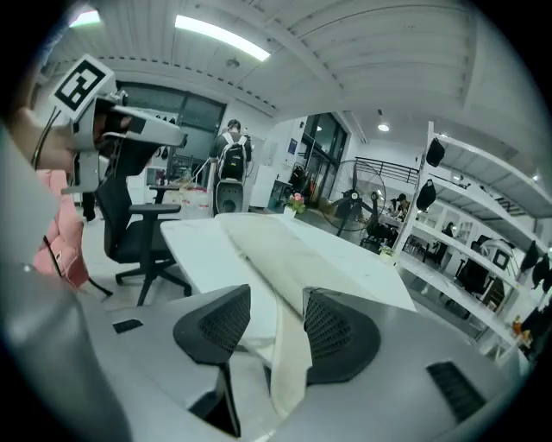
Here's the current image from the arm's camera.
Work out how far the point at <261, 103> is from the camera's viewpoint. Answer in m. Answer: ~2.510 m
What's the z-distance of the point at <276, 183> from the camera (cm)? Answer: ~359.2 cm
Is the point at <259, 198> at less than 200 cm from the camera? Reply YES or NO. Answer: NO
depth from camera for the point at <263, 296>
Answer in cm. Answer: ~19.8 cm
